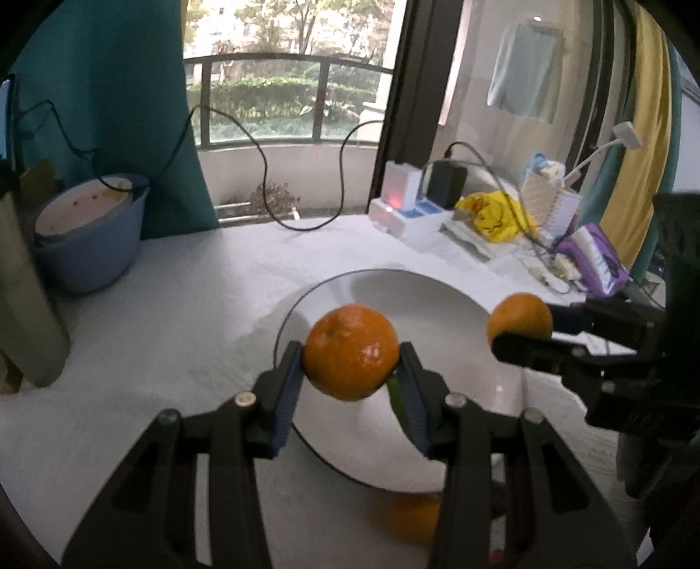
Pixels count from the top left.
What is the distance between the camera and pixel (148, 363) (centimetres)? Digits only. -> 15
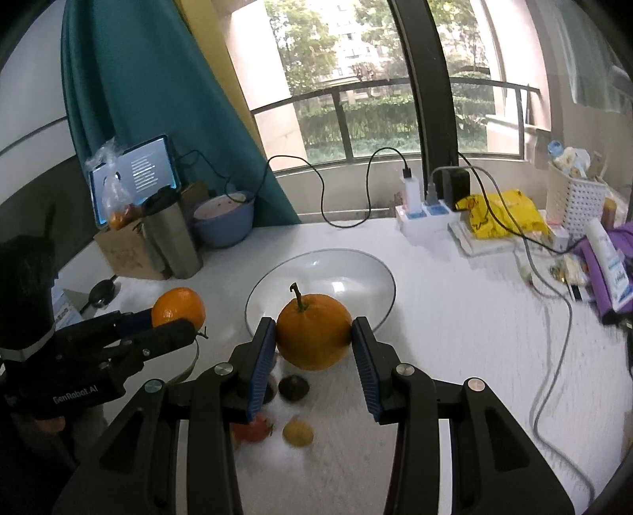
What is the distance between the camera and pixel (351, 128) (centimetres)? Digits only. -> 170
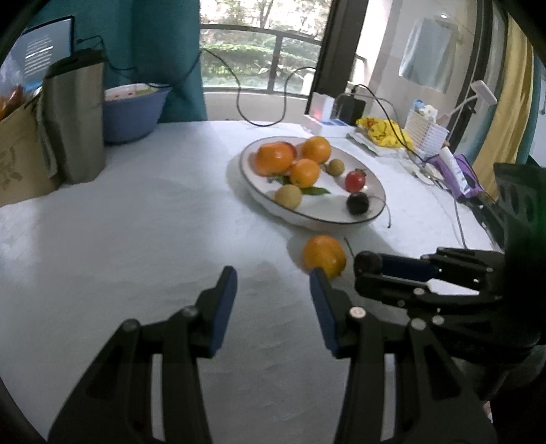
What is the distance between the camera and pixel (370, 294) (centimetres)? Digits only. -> 13
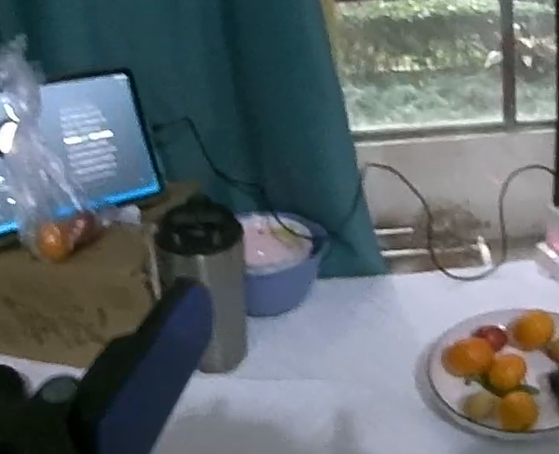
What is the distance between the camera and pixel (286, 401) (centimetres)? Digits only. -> 46
